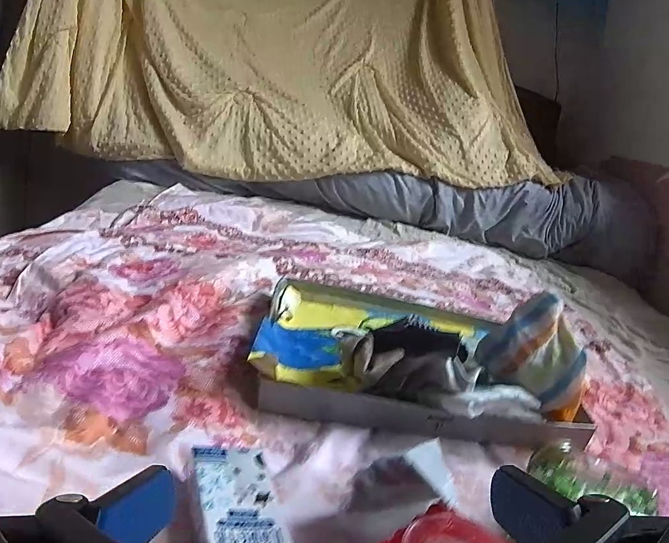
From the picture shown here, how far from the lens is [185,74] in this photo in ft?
3.93

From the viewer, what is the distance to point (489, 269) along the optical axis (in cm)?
102.7

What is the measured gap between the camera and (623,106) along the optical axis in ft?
5.10

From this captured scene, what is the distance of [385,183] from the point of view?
123.6cm

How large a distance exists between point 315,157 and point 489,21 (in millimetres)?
912

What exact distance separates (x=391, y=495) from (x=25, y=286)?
51.0 cm

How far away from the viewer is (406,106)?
4.435ft

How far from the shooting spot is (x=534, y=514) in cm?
10.1

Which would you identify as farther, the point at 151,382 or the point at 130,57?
the point at 130,57

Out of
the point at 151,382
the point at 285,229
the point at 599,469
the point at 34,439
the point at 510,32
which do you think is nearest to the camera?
the point at 34,439

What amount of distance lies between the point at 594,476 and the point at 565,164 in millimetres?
1841

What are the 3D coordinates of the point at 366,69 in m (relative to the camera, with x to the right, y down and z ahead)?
(0.096, -0.632, 1.428)

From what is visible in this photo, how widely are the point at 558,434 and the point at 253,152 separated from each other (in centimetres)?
99.3

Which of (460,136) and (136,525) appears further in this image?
(460,136)

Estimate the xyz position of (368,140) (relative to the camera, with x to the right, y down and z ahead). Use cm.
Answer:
(8.9, -35.3, 128.1)

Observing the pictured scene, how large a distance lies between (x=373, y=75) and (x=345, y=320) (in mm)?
1029

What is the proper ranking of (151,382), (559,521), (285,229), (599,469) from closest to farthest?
(559,521) → (599,469) → (151,382) → (285,229)

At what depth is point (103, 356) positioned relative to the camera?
1.355ft

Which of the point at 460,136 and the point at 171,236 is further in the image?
the point at 460,136

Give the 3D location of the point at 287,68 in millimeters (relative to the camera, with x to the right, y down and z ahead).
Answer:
(-136, -604, 1358)

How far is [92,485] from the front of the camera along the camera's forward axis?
10.72 inches

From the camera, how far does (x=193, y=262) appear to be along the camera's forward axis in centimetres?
70.2

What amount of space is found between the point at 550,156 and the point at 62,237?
1.90 m
